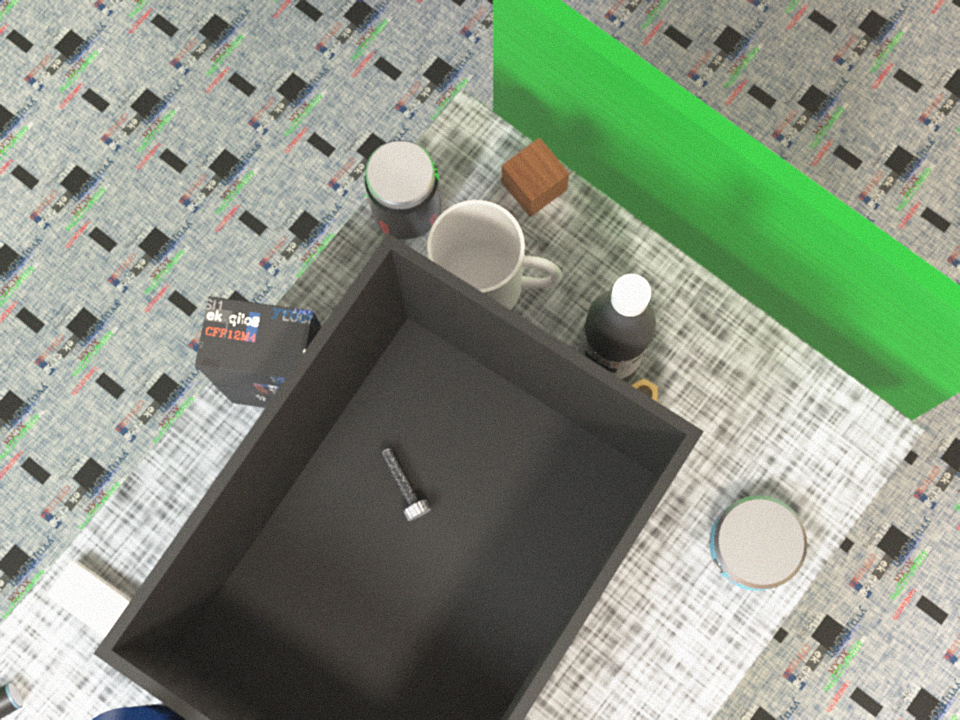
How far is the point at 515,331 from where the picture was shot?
1.083m

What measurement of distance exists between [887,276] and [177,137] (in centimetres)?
148.5

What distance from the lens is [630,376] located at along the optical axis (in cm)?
125.8

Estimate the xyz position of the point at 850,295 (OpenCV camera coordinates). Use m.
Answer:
(0.360, -0.063, 1.297)

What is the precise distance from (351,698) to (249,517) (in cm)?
19.4

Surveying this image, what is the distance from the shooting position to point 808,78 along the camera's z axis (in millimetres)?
2359

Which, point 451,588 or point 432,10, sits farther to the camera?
point 432,10

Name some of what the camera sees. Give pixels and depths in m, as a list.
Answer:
- can (758, 543): 1.212 m
- jar (403, 189): 1.224 m

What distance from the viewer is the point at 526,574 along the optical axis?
124.0 cm

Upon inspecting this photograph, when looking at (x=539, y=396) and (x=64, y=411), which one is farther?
(x=64, y=411)

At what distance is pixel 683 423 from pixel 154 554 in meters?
0.523

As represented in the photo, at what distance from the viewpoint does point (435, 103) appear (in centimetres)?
235.6

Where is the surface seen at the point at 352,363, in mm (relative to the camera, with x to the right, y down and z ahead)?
(-114, 3, 1195)

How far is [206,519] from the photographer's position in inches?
41.29

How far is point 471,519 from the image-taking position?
1252 millimetres

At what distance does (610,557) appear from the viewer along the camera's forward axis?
102.7cm

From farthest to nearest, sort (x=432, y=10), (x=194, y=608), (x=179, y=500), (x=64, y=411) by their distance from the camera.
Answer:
(x=432, y=10) → (x=64, y=411) → (x=179, y=500) → (x=194, y=608)

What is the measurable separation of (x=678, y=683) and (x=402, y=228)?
496mm
